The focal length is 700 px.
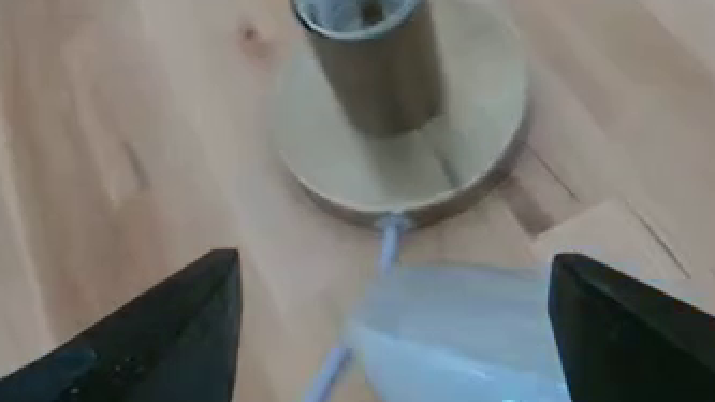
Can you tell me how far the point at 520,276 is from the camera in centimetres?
23.7

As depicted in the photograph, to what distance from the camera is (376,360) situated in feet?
0.77

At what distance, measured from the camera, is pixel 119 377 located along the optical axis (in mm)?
66

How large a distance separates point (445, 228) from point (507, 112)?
0.05 m

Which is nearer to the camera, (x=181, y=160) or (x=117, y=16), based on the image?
(x=181, y=160)

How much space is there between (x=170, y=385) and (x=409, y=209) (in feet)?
0.59

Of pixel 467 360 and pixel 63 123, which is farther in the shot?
pixel 63 123

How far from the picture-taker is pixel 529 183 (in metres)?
0.25

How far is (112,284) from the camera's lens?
0.27 metres

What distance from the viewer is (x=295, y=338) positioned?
0.806 ft

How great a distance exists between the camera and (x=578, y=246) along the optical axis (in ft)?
0.78

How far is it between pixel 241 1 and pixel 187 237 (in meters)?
0.11

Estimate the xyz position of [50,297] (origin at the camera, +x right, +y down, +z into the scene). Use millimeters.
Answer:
(-121, 38, 273)

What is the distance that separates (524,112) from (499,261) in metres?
0.06

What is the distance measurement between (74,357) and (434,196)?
188mm

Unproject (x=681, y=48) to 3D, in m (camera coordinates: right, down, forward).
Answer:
(0.119, -0.056, 0.256)

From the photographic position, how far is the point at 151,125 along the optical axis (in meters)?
0.29

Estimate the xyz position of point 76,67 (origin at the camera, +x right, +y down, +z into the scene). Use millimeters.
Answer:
(-132, -62, 318)

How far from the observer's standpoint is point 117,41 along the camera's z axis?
1.045 ft

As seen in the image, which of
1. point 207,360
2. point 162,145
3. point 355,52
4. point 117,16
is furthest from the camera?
point 117,16

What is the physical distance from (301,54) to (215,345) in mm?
201

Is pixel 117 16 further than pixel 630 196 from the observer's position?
Yes

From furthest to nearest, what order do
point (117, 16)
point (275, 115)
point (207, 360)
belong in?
point (117, 16)
point (275, 115)
point (207, 360)
